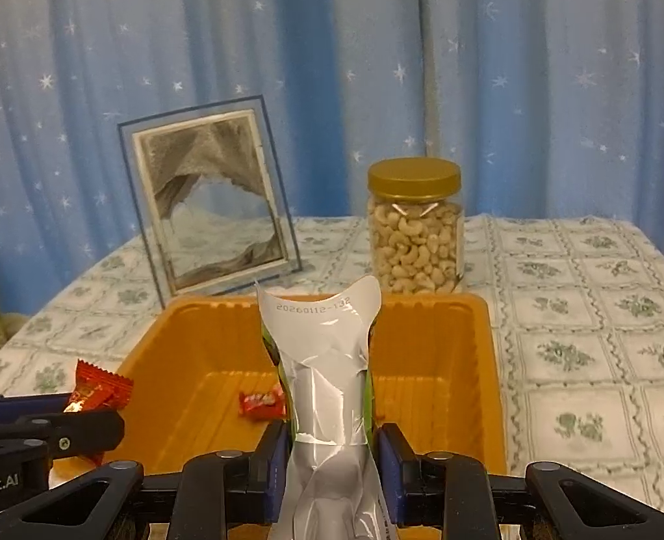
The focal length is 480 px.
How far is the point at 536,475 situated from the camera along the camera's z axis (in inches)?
3.15

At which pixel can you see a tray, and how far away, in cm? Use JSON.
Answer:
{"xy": [191, 349], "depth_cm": 41.9}

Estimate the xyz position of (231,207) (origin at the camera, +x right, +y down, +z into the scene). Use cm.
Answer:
(-11.5, -7.2, 55.0)

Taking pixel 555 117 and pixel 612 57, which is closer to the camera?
pixel 612 57

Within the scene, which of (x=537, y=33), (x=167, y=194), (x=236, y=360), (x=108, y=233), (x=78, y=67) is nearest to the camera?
(x=236, y=360)

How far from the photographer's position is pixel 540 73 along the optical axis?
0.67 m

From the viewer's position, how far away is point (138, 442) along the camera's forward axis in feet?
1.07

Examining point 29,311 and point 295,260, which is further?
point 29,311

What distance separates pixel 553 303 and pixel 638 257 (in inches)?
7.43

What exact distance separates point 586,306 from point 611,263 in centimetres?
11.9

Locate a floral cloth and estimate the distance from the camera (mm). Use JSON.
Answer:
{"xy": [625, 375], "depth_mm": 355}

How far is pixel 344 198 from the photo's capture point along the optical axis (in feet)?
2.65

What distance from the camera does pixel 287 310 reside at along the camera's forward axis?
145 millimetres

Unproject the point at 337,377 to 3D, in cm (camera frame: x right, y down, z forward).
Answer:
(0.2, 2.9, 13.1)

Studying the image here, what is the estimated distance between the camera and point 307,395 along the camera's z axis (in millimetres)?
130

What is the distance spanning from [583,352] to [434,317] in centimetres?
15.2

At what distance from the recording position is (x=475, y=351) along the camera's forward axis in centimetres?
31.8

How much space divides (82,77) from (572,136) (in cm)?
88.1

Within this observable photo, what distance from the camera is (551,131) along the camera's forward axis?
2.246 feet
